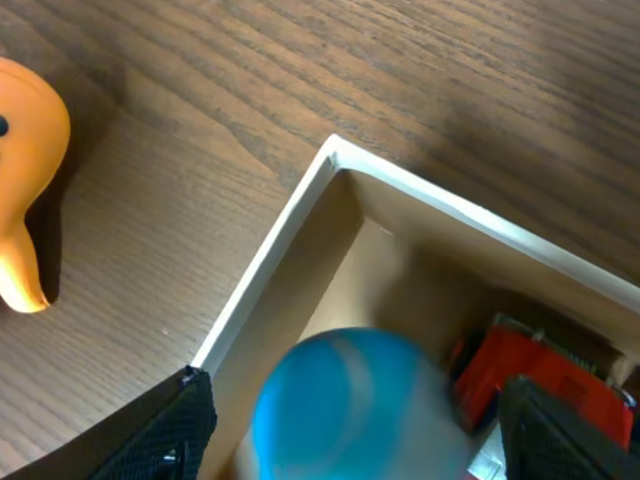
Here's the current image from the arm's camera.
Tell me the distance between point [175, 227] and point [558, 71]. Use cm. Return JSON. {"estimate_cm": 18.9}
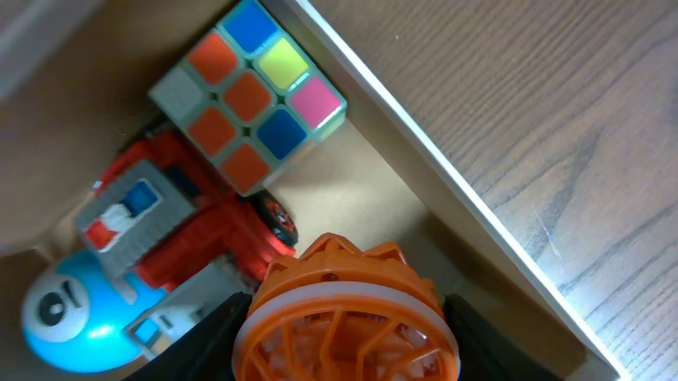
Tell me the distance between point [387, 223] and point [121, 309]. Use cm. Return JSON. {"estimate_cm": 13.3}
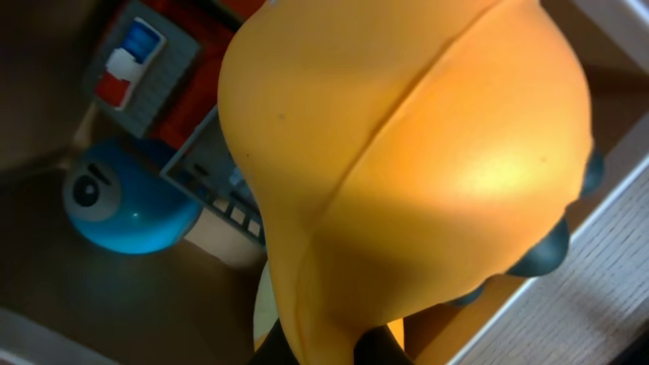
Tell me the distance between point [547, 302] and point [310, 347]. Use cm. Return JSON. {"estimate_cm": 22.7}
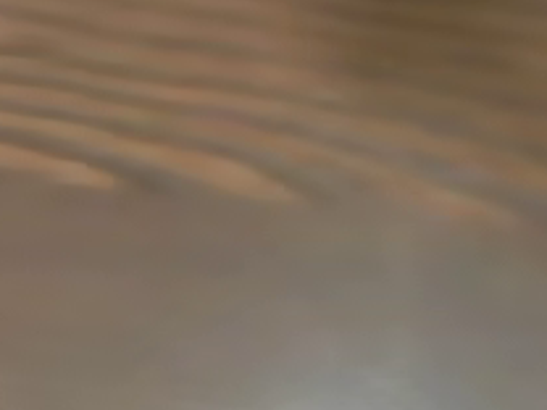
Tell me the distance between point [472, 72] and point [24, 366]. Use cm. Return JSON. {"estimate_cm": 17.8}
